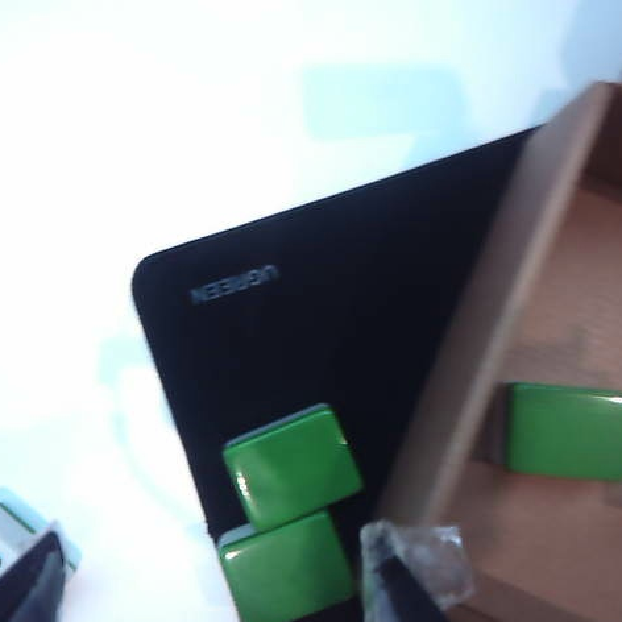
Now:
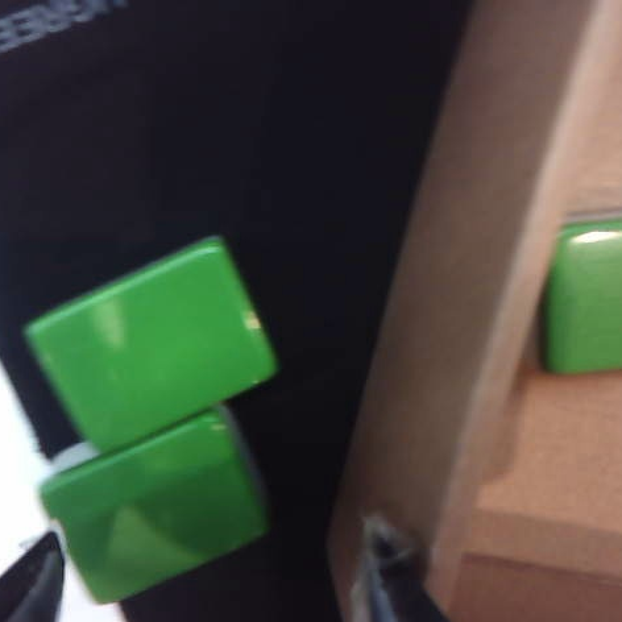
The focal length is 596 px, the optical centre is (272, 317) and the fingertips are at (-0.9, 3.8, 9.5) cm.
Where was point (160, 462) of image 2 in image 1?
[293, 540]
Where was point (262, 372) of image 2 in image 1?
[354, 487]
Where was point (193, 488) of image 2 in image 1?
[312, 559]
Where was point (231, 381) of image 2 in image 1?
[336, 492]
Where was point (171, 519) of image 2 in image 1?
[299, 579]
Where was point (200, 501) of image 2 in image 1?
[317, 568]
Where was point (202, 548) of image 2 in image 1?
[316, 601]
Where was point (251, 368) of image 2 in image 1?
[347, 484]
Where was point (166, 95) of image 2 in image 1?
[298, 324]
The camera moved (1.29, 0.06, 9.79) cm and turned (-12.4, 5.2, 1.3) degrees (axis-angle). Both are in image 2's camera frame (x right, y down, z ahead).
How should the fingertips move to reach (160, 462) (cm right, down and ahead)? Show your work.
Match in image 1: (293, 540)
Lens distortion: small
With the camera's turn undone = (293, 540) rotated by (12.4, -5.2, -1.3) degrees = (242, 402)
Parallax in x = 242 - 160 = 82 px
Pixels from centre = 242 - 272 = -30 px
Depth = (focal length * move right - pixels from centre * move ahead) / parallax = (596 * 1.29 - (-30) * 9.79) / 82 = (768.84 - (-293.7)) / 82 = 1062.54 / 82 = 13.0 cm
Right of the camera = (x - centre x) * depth / focal length = (160 - 272) * 13.0 / 596 = -2.4 cm
Down from the camera = (y - centre y) * depth / focal length = (462 - 317) * 13.0 / 596 = 3.2 cm
Offset = (right, down, depth) - fingertips = (-2.4, 3.2, 13.0) - (-0.9, 3.8, 9.5) = (-1.5, -0.6, 3.5) cm
Would the fingertips close on that exact spot? no
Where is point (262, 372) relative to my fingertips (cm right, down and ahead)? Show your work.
Match in image 1: (354, 487)
Lens distortion: small
With the camera's turn undone = (354, 487) rotated by (12.4, -5.2, -1.3) degrees = (299, 352)
Parallax in x = 299 - 262 = 37 px
Pixels from centre = 299 - 272 = 27 px
Depth = (focal length * move right - pixels from centre * move ahead) / parallax = (596 * 1.29 - 27 * 9.79) / 37 = (768.84 - 264.33) / 37 = 504.51 / 37 = 13.6 cm
Right of the camera = (x - centre x) * depth / focal length = (262 - 272) * 13.6 / 596 = -0.2 cm
Down from the camera = (y - centre y) * depth / focal length = (372 - 317) * 13.6 / 596 = 1.3 cm
Offset = (right, down, depth) - fingertips = (-0.2, 1.3, 13.6) - (-0.9, 3.8, 9.5) = (0.7, -2.5, 4.1) cm
Would the fingertips close on that exact spot? no
